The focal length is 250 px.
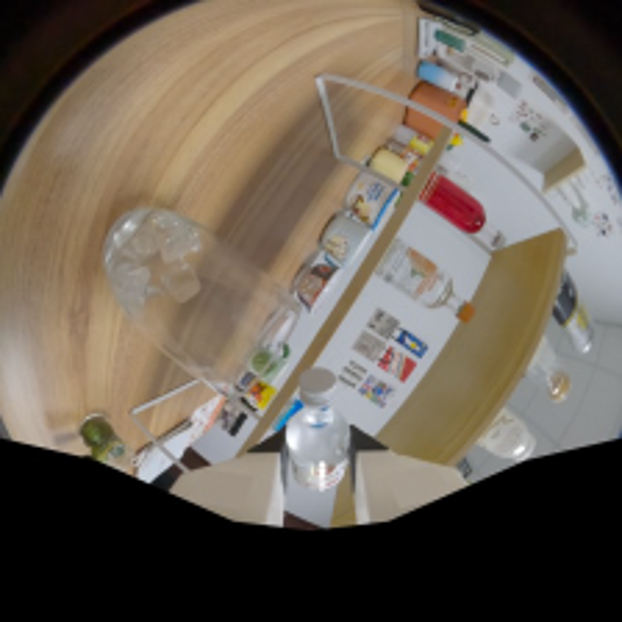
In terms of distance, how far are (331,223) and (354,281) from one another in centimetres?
44.0

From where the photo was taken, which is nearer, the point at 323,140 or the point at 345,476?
the point at 323,140

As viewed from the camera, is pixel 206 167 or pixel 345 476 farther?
pixel 345 476

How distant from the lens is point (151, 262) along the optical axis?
0.315ft

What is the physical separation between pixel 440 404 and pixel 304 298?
40.5 cm

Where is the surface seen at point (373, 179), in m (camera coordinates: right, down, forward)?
(0.153, -0.328, 0.518)

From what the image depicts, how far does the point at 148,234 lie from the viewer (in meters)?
0.10

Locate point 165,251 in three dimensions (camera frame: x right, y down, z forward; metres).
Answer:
(-0.070, -0.030, 0.099)

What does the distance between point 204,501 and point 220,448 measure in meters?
2.95

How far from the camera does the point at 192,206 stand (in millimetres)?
180

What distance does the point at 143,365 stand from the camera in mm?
230

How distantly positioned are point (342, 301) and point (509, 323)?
0.645ft

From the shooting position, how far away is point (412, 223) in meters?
1.86

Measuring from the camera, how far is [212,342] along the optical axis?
91mm

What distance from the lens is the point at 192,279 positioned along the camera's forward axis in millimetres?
96

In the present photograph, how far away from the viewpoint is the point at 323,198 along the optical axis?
44.1cm

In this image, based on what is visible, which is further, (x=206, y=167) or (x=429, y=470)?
(x=206, y=167)

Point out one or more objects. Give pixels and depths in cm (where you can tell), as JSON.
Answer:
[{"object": "wooden shelf", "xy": [520, 320]}, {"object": "clear glass", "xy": [173, 279]}, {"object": "white wire rack", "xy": [365, 167]}, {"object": "orange cup", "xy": [437, 101]}, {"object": "wooden table", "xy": [181, 126], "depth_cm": 11.0}, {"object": "green lime", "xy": [95, 434]}]
